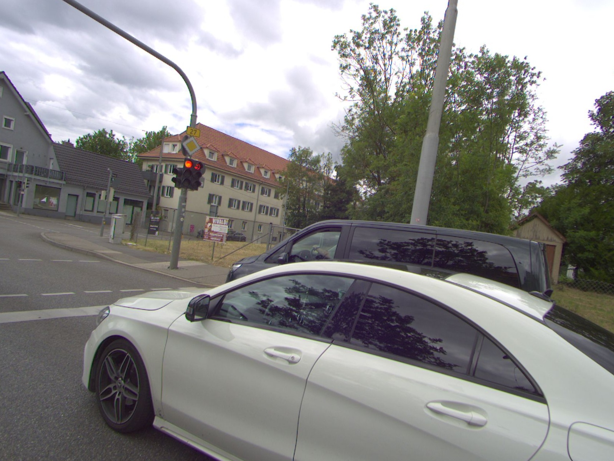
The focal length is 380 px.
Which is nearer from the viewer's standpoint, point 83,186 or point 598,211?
point 598,211

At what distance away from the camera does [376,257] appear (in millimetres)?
2366

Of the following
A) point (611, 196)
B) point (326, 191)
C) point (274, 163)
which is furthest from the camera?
point (274, 163)

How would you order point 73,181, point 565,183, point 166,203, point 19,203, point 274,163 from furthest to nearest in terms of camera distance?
point 274,163
point 166,203
point 73,181
point 19,203
point 565,183

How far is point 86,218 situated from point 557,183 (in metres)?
41.3

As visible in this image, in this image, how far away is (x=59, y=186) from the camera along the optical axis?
124 feet

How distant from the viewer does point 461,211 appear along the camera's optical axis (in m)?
11.2

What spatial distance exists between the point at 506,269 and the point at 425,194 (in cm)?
561

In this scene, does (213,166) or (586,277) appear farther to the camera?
(213,166)

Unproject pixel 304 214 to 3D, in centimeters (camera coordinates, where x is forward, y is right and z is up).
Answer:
(4341, -19, 175)

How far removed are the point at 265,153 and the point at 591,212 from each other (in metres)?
54.7

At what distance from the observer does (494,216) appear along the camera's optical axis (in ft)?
37.2

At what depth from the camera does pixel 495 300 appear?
177 cm

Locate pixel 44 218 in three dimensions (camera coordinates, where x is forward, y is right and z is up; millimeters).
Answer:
(35688, -23711, 971)

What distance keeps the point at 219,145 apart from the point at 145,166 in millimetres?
10469

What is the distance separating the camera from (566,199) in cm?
2070

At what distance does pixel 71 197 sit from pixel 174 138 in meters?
16.9

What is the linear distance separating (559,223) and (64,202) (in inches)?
1635

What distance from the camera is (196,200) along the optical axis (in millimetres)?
50997

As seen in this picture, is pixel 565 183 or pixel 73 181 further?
pixel 73 181

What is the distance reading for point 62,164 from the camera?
39105 millimetres

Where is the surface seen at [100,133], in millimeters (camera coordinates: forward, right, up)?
(50940, -26635, 11990)

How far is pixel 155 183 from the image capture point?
52.7 meters
